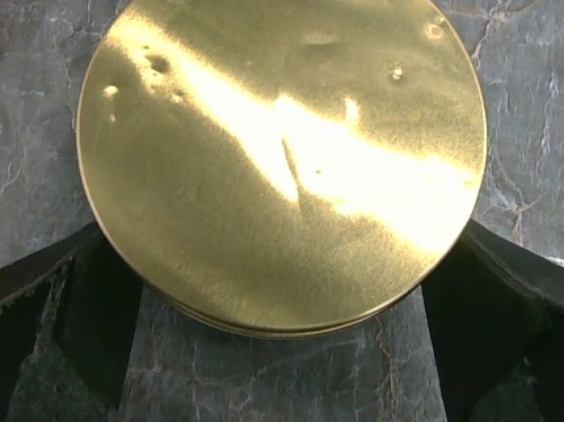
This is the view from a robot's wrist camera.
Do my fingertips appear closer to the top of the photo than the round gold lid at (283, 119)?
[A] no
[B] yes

[A]

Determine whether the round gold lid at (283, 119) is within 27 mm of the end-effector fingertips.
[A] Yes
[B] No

[B]

